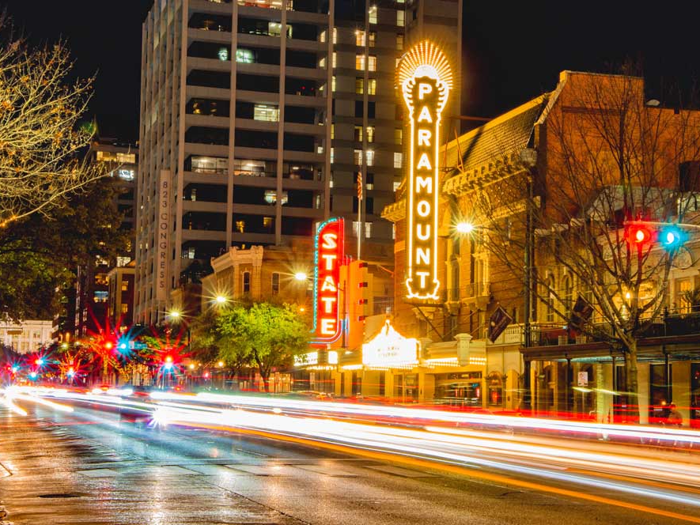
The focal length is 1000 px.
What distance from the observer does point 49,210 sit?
31950 millimetres

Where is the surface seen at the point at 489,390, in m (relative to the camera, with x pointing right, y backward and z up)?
(6.86, -49.34, -6.30)

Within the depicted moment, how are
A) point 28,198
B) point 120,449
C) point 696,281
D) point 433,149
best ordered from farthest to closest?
point 433,149 → point 696,281 → point 28,198 → point 120,449

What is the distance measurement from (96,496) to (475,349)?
119ft

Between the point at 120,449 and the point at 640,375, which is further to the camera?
the point at 640,375

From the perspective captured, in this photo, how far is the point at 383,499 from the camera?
1492cm

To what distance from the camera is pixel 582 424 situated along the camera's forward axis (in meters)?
25.3

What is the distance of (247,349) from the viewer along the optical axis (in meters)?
68.6

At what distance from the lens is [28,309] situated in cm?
3574

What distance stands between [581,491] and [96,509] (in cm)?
763

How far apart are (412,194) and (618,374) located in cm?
1524

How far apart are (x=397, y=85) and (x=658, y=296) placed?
86.9 ft

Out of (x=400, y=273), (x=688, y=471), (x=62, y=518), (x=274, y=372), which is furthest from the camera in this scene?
(x=274, y=372)

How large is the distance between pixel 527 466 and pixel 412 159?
32.9 m

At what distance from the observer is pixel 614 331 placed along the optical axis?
34908mm

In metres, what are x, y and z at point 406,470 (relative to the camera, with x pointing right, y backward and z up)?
(1.10, -19.54, -4.07)

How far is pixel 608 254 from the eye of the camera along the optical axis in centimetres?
4110

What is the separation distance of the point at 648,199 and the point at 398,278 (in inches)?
941

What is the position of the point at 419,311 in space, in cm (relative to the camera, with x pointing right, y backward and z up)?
(391, -5614, -273)

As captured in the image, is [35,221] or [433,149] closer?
[35,221]

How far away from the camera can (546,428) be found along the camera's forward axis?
30.1 m

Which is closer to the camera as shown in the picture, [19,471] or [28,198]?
[19,471]

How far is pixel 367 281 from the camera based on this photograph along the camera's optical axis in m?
65.9
